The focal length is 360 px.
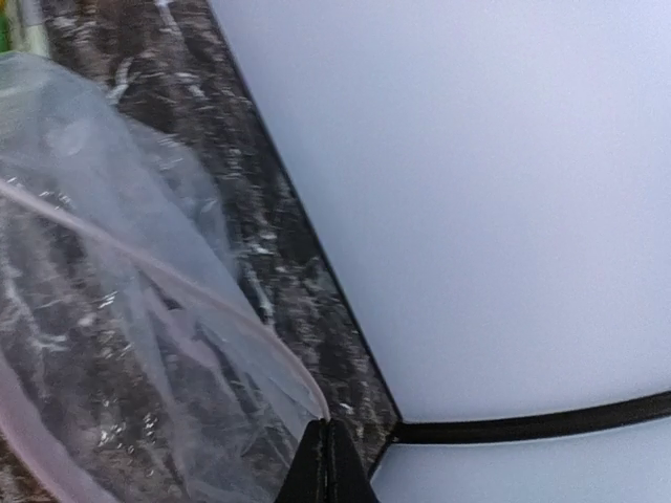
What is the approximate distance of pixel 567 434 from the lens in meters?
0.425

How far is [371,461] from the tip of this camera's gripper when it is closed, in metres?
0.470

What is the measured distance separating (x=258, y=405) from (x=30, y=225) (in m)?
0.281

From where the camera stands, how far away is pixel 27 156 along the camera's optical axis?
22.2 cm

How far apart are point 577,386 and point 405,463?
32.5cm

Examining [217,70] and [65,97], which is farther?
[217,70]

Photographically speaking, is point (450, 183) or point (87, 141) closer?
point (87, 141)

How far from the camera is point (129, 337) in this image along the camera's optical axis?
10.60 inches

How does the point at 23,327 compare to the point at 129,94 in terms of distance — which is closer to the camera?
the point at 23,327

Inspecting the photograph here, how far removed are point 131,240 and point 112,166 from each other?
7.4 centimetres

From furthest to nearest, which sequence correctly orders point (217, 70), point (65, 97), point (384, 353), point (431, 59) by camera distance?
point (384, 353), point (217, 70), point (431, 59), point (65, 97)

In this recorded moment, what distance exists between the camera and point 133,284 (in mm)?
284

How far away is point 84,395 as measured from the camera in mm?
224

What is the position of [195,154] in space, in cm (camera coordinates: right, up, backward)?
(-14.4, 10.8, -36.9)

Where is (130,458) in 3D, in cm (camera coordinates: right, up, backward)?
(-16.3, -17.2, -23.6)

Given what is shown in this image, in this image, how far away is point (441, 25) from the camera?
364 millimetres

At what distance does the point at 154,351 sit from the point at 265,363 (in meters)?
0.132

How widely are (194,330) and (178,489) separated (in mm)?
154

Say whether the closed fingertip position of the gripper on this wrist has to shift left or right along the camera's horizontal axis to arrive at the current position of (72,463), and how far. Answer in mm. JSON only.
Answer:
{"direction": "left", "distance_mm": 196}

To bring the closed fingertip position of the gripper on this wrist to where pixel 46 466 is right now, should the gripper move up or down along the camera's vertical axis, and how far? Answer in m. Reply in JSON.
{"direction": "down", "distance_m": 0.110}

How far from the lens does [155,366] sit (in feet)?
0.923

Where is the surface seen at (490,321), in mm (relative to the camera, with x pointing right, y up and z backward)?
(232, -98, -466)

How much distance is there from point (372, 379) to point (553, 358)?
275 mm

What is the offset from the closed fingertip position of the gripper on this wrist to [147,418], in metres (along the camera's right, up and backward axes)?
(-0.154, -0.091, -0.166)

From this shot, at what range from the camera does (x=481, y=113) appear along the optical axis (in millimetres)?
383

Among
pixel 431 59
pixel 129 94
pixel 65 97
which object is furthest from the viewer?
pixel 431 59

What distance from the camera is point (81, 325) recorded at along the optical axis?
238 millimetres
